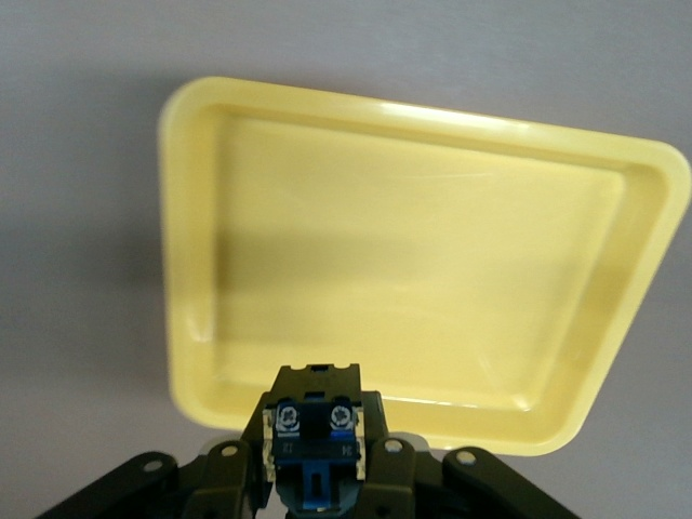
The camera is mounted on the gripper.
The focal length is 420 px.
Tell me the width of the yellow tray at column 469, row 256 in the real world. 328 mm.
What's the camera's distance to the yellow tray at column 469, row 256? 309 mm.
